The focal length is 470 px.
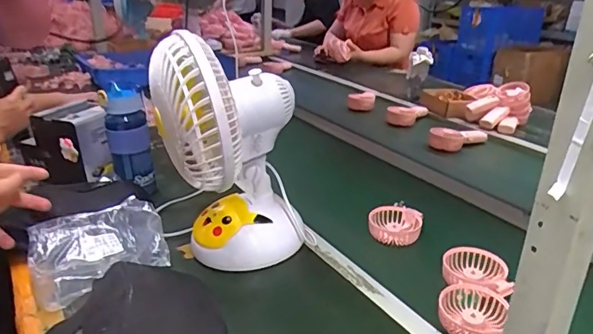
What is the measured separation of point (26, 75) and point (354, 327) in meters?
1.735

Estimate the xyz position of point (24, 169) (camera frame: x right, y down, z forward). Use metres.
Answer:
(-0.305, 0.003, 0.530)

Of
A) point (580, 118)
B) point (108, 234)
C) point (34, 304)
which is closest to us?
point (580, 118)

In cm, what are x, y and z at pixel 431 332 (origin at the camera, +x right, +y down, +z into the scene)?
(16.7, 20.4, 58.5)

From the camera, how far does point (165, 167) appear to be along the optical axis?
3.443ft

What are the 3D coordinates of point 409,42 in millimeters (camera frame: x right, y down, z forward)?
(532, -585, 2233)

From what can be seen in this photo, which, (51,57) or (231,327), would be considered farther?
(51,57)

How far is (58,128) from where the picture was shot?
2.881 feet

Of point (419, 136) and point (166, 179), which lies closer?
point (166, 179)

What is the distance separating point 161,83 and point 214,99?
0.453 feet

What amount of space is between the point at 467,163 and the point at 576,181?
2.952 ft

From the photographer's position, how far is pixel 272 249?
2.308ft

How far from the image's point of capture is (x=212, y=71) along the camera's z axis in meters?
0.563

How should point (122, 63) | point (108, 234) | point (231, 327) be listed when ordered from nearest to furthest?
point (231, 327) < point (108, 234) < point (122, 63)

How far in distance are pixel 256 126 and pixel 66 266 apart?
12.55 inches

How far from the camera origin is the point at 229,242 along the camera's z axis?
0.688m

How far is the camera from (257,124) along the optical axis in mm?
655

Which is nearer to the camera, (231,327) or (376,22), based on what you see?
(231,327)

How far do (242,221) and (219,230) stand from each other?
3.6 cm

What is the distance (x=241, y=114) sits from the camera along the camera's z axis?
637 millimetres

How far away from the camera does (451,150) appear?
1.234 meters

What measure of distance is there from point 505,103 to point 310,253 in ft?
3.065

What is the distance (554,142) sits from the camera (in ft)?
1.271
